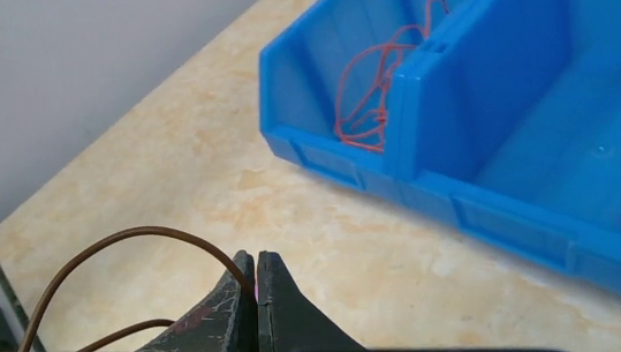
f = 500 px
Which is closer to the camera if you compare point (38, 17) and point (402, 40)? point (402, 40)
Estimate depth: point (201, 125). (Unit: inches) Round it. around 24 inches
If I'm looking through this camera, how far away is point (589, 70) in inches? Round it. around 16 inches
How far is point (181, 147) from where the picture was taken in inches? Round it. around 23 inches
